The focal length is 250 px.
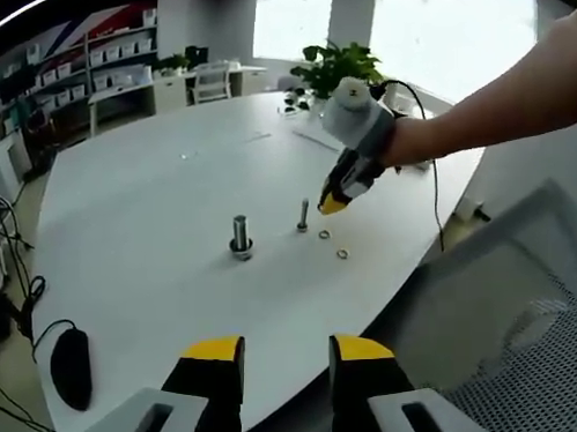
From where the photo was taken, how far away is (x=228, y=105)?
106.9 centimetres

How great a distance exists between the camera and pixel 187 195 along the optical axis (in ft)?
1.538

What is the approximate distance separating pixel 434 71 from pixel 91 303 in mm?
2656

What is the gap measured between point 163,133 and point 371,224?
742mm

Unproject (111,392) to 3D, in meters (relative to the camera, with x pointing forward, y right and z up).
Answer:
(0.168, -0.204, -0.201)

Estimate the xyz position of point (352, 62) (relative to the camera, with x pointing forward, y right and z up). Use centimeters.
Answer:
(85.5, 27.0, 64.5)

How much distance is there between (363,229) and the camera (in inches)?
16.91

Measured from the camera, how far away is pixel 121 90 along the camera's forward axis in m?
2.382

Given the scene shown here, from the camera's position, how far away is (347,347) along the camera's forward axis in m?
0.089

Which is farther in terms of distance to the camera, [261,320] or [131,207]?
[131,207]

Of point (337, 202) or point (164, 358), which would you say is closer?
point (164, 358)

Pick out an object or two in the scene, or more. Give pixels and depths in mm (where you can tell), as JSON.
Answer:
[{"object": "white bench", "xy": [164, 202], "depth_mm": 447}, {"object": "bare forearm", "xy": [500, 97]}]

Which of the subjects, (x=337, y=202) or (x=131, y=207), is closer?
(x=337, y=202)

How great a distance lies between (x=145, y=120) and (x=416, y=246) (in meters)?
1.107

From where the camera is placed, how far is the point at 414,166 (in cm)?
68.6

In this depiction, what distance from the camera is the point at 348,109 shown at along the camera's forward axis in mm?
234

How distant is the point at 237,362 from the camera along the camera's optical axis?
0.263 feet

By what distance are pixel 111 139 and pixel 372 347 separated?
1030 mm
